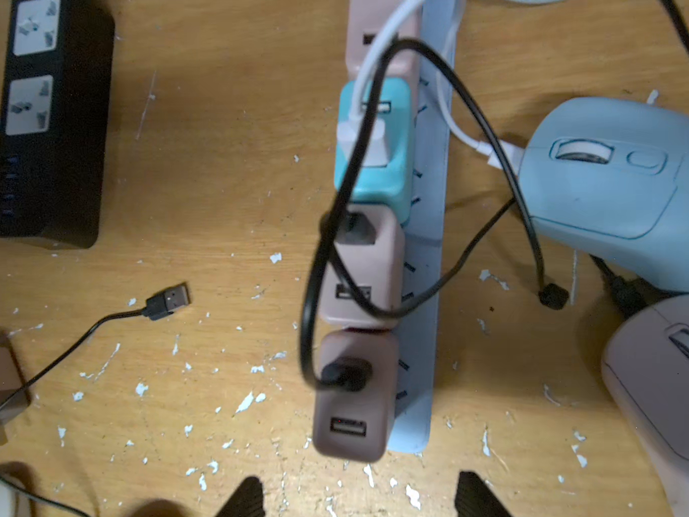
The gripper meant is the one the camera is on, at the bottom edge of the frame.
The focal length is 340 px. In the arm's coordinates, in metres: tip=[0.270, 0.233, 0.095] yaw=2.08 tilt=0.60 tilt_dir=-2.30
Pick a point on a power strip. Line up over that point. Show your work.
Power strip: at (416, 419)
Spot straight below the gripper: (364, 469)
Offset right in the image ≈ 0.015 m
Offset up in the image ≈ 0.006 m
Image right, in the arm's axes = (cos(yaw), sin(yaw)) = (cos(2.08), sin(2.08)) = (-0.487, 0.873)
Image up, in the arm's axes = (-sin(yaw), cos(yaw)) = (-0.873, -0.487)
Move = offset right * image right + offset up * image up = 0.015 * (-0.487, 0.873) + 0.006 * (-0.873, -0.487) = (-0.013, 0.010) m
New position = tip + move = (0.270, 0.233) + (-0.013, 0.010) = (0.257, 0.243) m
Length of the move = sqrt((-0.013)^2 + 0.010^2) = 0.016 m
Lined up before moving (within 0.02 m)? 0.016 < 0.02, so yes
